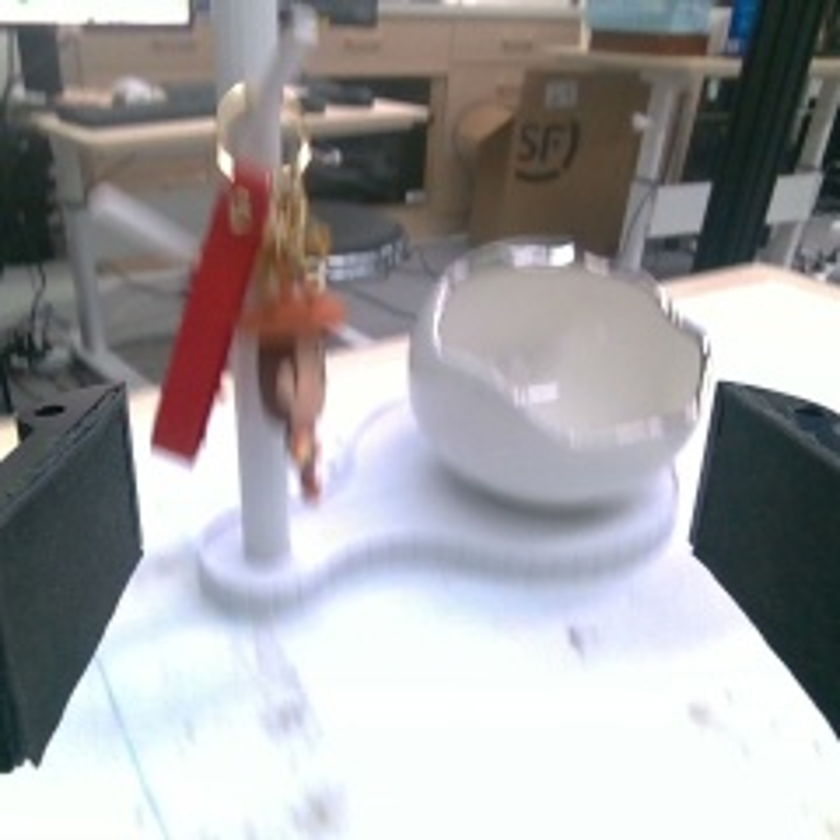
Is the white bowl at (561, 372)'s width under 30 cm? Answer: yes
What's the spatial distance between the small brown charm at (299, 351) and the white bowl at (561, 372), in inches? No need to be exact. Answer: Around 8 in.
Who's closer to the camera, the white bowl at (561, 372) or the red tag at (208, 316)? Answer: Closer: the red tag
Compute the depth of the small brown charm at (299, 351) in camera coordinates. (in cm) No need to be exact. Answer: Maybe 25 cm.
